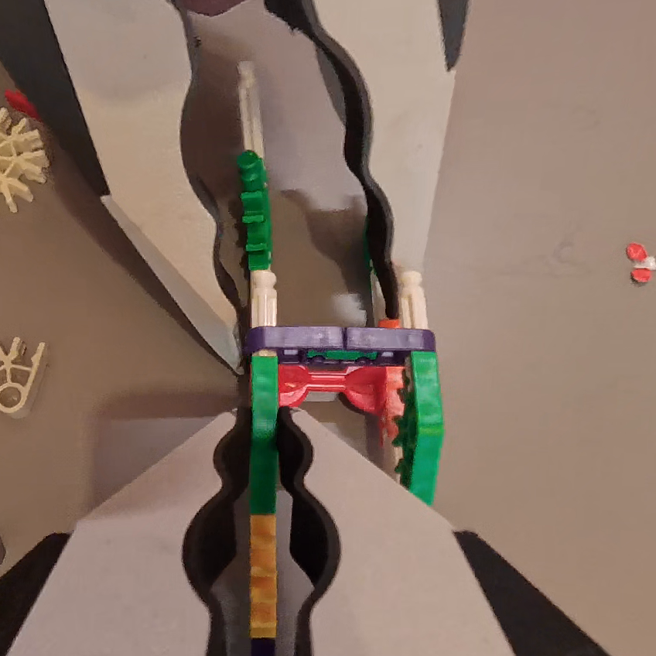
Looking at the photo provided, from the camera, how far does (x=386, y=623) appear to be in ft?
0.24

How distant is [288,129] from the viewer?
0.24 m

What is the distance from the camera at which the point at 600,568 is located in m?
0.18

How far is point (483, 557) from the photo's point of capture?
0.288 ft

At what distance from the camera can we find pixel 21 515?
6.37 inches

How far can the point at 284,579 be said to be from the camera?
0.16m
